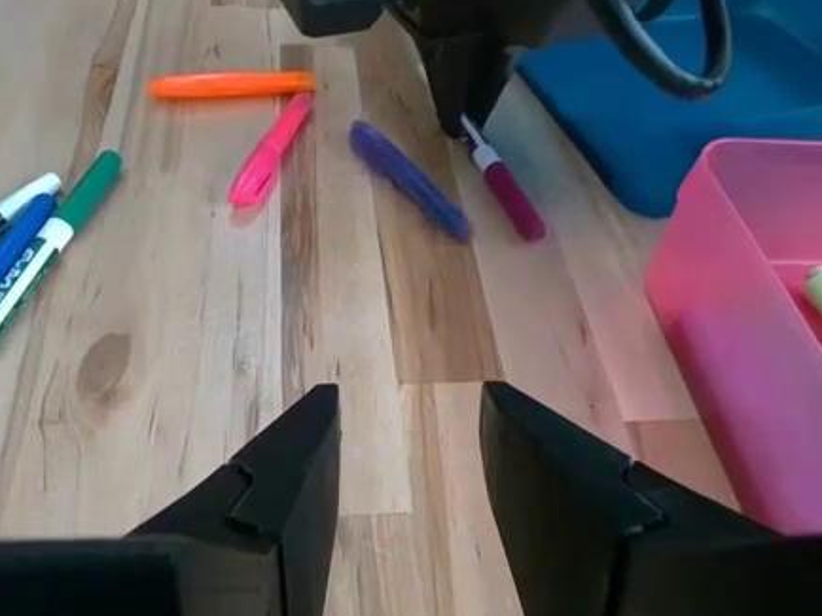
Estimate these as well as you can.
To push the purple marker at <408, 181> toward the orange marker at <232, 86>, should I put my hand on the right or left side of the purple marker at <408, 181>, as seen from the camera?

right

To touch the purple marker at <408, 181> and then the pink marker at <268, 146>, should the gripper travel to the right or left?

left

Suppose the orange marker at <232, 86> gets nudged to the right in the picture; would it end up more centred?

yes

If pixels are streamed from the bottom row upward, does the orange marker at <232, 86> arrive before the purple marker at <408, 181>?

no

Should an alarm that triggers when the pink marker at <268, 146> is left of the gripper in the camera view stay silent?

no

